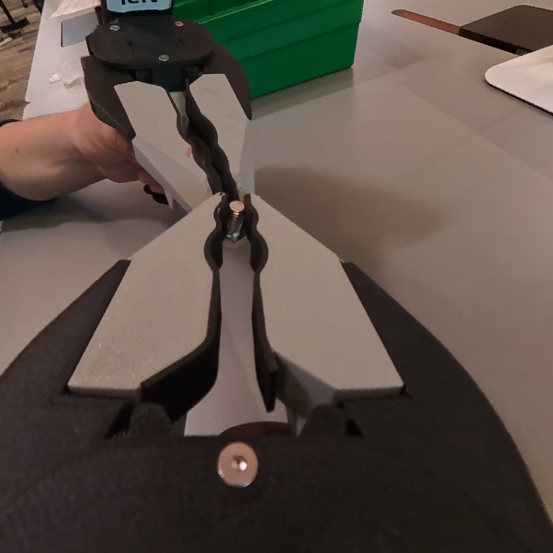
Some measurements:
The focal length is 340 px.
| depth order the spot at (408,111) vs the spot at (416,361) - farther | The spot at (408,111). |
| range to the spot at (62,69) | 526 mm. |
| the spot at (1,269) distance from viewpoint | 282 mm. |
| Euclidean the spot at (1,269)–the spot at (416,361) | 345 mm. |
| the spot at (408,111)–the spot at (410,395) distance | 354 mm. |
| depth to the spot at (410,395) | 70 mm. |
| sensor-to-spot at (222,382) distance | 212 mm. |
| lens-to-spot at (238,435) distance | 195 mm. |
